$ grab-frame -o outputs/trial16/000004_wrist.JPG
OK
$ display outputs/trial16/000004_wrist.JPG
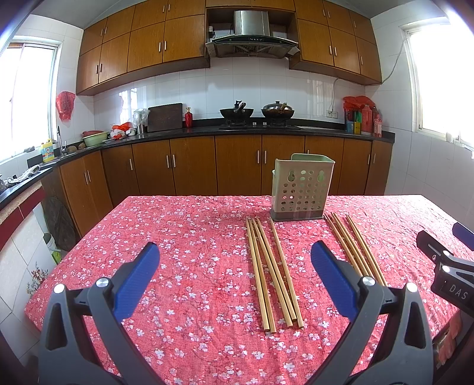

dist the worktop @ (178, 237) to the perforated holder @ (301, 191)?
28.2 centimetres

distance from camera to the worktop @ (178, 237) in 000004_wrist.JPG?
35.9 centimetres

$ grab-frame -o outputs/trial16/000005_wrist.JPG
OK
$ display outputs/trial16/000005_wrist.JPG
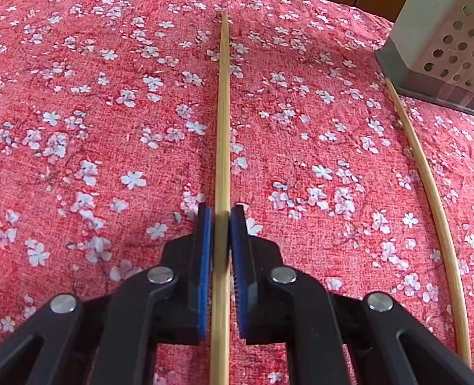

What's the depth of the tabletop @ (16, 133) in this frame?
13.3 centimetres

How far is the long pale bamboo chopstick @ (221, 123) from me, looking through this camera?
15.9 centimetres

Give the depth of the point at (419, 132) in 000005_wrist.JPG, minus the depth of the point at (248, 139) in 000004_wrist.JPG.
-124.1 centimetres

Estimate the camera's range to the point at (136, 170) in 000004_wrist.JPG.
150.3 centimetres

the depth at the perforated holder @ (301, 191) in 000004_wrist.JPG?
38.5 centimetres

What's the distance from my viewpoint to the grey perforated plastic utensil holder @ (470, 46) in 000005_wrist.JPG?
17.2 centimetres

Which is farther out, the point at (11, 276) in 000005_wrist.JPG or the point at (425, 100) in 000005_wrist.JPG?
the point at (425, 100) in 000005_wrist.JPG

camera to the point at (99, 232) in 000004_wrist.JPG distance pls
34.6 centimetres

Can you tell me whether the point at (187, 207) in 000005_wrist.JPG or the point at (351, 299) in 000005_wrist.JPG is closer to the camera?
the point at (351, 299) in 000005_wrist.JPG

